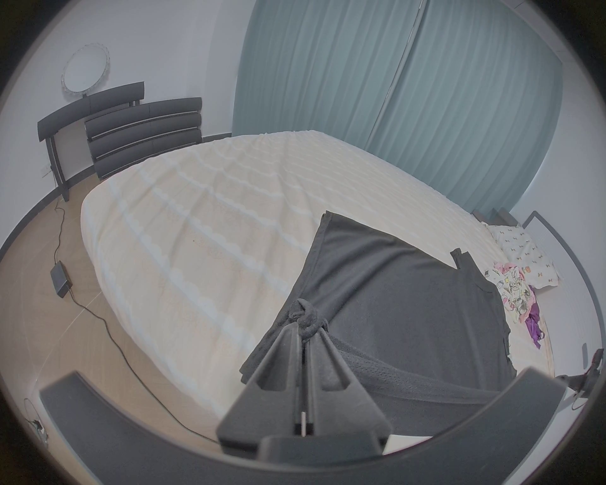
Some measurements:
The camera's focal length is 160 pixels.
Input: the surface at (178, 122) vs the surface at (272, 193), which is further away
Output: the surface at (178, 122)
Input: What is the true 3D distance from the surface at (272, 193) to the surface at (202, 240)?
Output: 6.9 in
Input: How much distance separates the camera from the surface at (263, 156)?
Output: 19.2 in
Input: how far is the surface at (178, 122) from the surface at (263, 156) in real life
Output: 63.5 in
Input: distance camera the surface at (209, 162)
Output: 14.9 in
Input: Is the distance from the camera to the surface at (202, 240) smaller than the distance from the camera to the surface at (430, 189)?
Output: yes
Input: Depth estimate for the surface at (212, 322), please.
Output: 5.8 in
